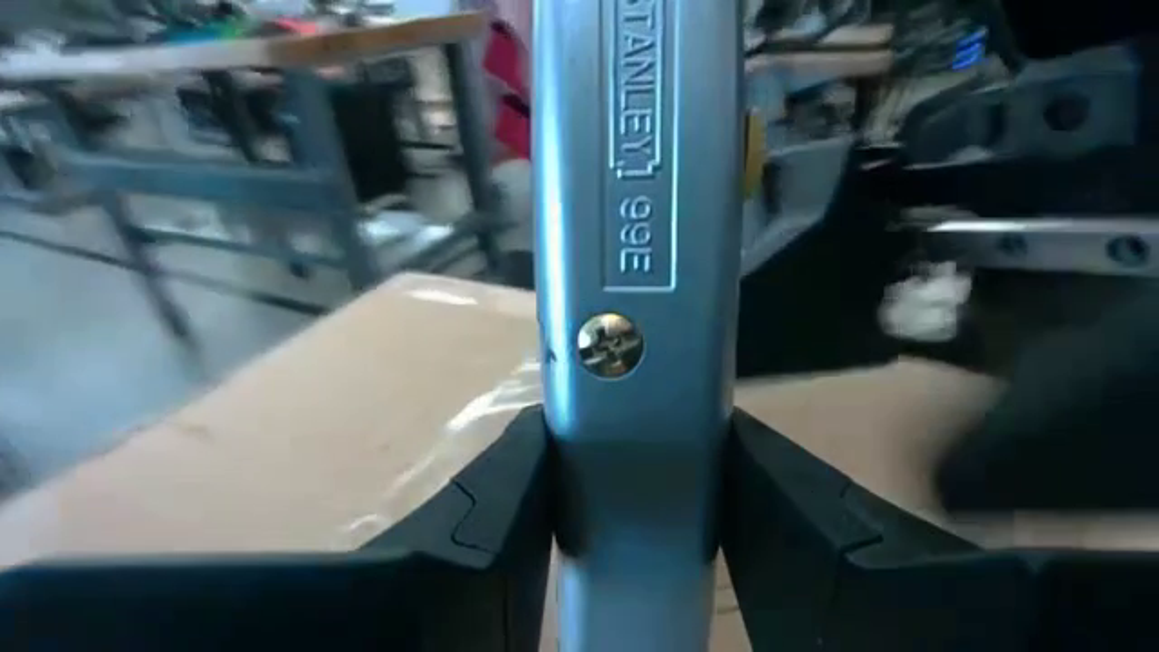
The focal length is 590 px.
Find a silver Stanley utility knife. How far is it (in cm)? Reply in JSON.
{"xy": [638, 107], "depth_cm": 7.4}
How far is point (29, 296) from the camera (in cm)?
287.1
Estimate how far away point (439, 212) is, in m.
3.337
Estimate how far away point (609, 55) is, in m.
0.073
